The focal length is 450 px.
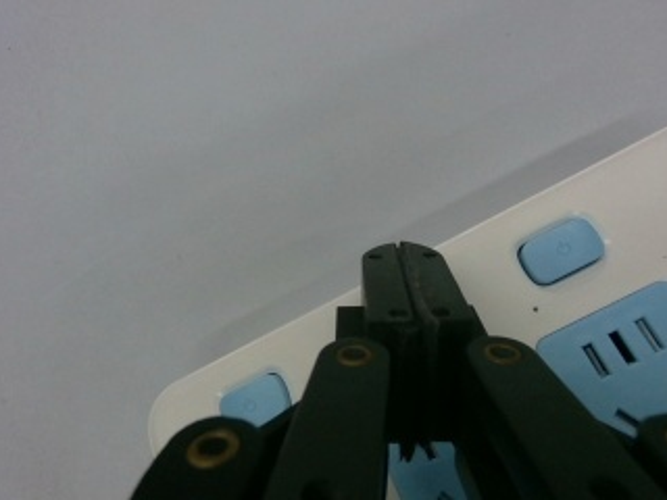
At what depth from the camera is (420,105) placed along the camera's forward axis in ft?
0.520

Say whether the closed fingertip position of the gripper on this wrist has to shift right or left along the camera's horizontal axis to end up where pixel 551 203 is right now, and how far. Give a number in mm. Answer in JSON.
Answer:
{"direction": "right", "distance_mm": 36}

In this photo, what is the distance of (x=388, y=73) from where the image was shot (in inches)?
6.51

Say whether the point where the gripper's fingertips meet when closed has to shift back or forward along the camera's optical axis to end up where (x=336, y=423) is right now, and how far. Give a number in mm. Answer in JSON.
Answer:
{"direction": "back", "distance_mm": 56}

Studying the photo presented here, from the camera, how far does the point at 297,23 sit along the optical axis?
0.183 meters

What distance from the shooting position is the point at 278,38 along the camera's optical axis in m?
0.184

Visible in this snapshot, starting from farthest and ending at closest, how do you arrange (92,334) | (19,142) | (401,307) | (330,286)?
(19,142) → (92,334) → (330,286) → (401,307)

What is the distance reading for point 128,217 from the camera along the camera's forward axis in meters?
0.180

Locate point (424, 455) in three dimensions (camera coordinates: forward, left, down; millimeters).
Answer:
(86, -17, 39)

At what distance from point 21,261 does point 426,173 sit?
163 millimetres

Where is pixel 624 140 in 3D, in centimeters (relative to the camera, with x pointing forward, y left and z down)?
(13.6, -9.1, -3.4)

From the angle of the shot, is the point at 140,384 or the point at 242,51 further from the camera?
the point at 242,51

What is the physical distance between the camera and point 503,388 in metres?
0.061

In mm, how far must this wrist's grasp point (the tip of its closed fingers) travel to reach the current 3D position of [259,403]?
47

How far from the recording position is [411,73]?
163mm

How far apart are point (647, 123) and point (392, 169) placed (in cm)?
8.1

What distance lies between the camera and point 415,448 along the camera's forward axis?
8.4cm

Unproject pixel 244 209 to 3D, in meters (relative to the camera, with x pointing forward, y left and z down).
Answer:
(0.167, 0.032, -0.015)

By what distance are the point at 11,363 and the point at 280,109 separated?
0.457 feet

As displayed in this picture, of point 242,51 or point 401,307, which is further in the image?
point 242,51

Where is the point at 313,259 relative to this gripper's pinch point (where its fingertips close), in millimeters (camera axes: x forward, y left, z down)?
(42, 23, -4)

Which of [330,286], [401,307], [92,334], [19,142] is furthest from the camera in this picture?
[19,142]

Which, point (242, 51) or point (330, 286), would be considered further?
point (242, 51)

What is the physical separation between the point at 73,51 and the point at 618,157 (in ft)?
0.748

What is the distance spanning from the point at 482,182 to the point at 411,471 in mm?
94

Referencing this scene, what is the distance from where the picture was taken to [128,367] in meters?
0.163
